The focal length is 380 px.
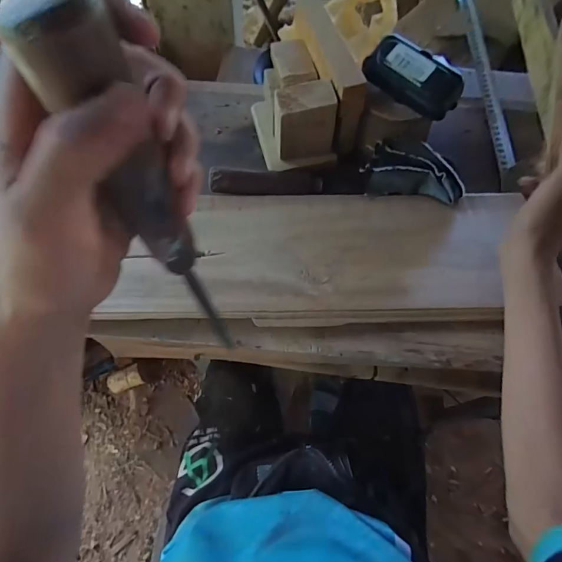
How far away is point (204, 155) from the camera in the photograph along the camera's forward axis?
1.549 ft

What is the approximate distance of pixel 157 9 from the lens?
0.675m

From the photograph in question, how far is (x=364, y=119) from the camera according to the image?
17.35 inches

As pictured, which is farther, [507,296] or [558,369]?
[507,296]

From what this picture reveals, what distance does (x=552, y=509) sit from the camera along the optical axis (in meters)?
0.275

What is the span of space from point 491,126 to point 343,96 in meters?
0.239

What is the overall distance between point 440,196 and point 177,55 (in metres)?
0.620

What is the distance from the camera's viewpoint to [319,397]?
1023mm

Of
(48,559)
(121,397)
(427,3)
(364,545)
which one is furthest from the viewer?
(427,3)

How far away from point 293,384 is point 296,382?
0.47 inches

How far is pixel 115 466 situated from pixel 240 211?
91.4 centimetres

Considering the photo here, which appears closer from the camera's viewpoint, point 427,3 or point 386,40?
point 386,40

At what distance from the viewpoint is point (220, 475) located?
0.459m

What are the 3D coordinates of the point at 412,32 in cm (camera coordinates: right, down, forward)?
(51.0, -96.2, 146.7)

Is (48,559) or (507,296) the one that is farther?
(507,296)

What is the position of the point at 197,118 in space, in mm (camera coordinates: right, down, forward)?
(-112, -220, 510)

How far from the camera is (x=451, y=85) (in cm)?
39.6

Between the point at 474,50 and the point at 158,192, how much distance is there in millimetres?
620

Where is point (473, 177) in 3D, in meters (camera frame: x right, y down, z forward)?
(0.245, -0.132, 0.482)

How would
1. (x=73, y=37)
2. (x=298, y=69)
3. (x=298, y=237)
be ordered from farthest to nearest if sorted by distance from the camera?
(x=298, y=69)
(x=298, y=237)
(x=73, y=37)

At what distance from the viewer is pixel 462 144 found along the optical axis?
19.87 inches

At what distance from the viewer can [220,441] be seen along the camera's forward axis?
49.6 centimetres

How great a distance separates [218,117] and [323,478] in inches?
17.83
